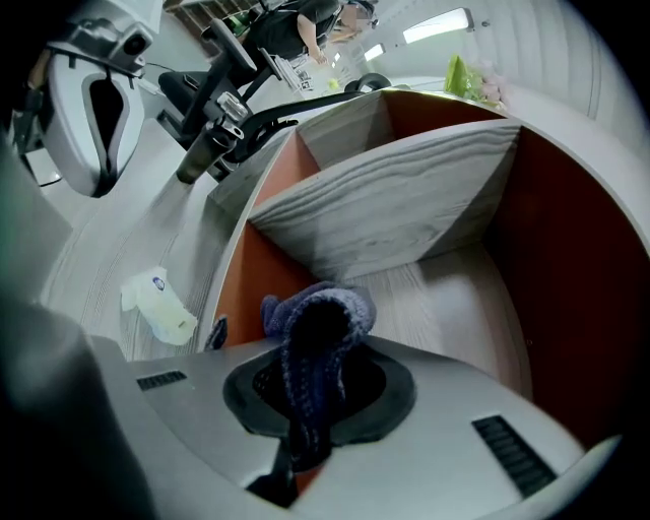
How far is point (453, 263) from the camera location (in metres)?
0.142

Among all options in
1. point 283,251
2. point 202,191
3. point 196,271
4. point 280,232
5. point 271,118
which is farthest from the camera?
point 271,118

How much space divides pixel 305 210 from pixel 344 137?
12.40 inches

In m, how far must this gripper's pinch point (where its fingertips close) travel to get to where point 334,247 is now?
0.069

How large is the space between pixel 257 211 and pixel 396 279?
15.6cm

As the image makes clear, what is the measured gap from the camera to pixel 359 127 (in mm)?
277

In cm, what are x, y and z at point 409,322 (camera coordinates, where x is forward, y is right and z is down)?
(13.7, 8.5, 6.8)

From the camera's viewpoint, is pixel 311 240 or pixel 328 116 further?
pixel 328 116

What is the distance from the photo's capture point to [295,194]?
0.089 meters

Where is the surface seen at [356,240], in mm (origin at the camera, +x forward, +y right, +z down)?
(128, 26, -13)

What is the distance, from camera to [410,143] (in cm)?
6.4

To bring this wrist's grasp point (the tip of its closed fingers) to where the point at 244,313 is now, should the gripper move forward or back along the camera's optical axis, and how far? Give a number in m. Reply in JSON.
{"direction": "back", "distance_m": 0.025}

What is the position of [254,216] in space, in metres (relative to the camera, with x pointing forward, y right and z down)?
(0.102, -0.051, -0.028)

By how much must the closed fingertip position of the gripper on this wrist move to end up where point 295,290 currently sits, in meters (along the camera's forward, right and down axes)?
(0.029, -0.021, -0.021)

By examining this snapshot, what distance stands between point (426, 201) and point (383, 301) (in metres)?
0.111

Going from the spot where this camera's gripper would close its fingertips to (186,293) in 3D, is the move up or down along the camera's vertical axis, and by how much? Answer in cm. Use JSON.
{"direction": "down", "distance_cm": 3.7}

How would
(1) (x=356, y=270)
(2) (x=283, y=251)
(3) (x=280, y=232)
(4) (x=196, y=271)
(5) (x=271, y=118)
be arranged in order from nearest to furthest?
(3) (x=280, y=232), (2) (x=283, y=251), (1) (x=356, y=270), (4) (x=196, y=271), (5) (x=271, y=118)

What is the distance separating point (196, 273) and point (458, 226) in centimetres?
50.6

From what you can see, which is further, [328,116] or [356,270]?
[328,116]

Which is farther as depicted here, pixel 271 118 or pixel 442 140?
pixel 271 118

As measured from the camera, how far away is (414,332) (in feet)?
0.426

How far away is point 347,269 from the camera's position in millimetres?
171

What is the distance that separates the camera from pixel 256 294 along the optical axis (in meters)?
0.110

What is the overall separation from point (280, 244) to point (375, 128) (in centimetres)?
34.7

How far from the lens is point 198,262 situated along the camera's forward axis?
13.22 inches

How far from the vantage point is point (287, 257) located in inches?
5.54

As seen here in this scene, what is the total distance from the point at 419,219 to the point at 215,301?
148 millimetres
